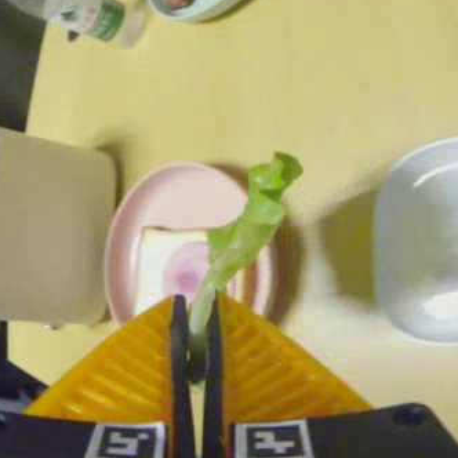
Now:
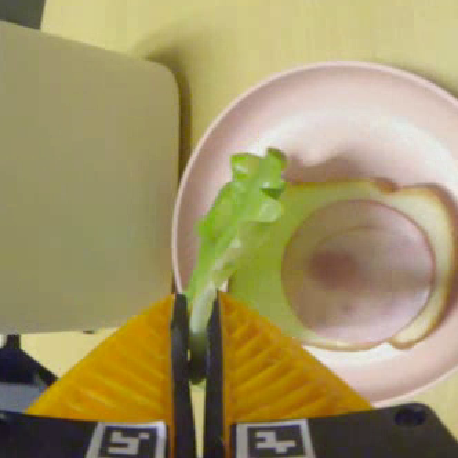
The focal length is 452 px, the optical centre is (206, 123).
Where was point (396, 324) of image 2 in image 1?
hidden
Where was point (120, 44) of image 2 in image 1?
[80, 138]
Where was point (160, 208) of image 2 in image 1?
[101, 249]
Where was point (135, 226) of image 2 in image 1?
[83, 260]
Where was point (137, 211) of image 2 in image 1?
[85, 250]
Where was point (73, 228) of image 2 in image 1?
[43, 258]
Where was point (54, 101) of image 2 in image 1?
[32, 181]
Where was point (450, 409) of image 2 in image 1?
hidden
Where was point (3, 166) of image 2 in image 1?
[1, 219]
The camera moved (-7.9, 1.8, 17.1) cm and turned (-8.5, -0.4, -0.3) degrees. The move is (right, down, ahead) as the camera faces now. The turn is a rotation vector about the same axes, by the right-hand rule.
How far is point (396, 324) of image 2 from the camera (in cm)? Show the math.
In image 1: hidden, so can't triangulate
Depth by eye ≈ 18.6 cm
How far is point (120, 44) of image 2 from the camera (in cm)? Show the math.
In image 1: (80, 138)
Lens distortion: too large to triangulate
Depth by eye ≈ 46.2 cm
